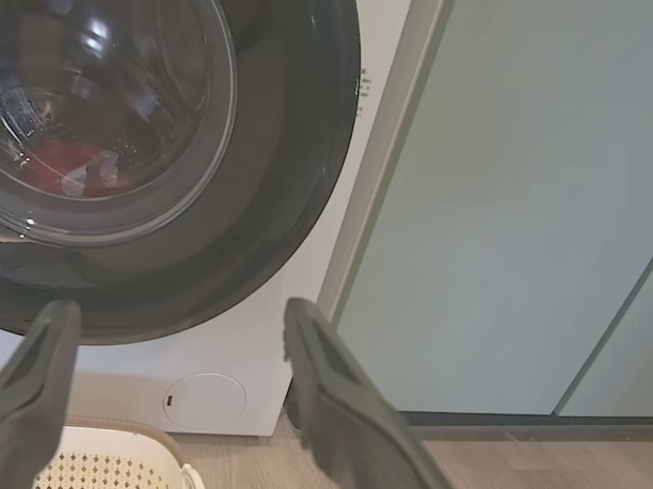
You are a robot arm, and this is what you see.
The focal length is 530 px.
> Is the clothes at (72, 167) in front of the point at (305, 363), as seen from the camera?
No
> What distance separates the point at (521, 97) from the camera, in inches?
From the lens, the point at (521, 97) is about 23.7 in away.
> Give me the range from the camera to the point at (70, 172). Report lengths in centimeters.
In camera coordinates, the point at (70, 172) has a depth of 50.1 cm.
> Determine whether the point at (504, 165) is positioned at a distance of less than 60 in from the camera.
Yes
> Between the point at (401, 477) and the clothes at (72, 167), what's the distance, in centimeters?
From the point at (401, 477) to the clothes at (72, 167) it is 51.8 cm.
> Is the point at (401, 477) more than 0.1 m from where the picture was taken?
No
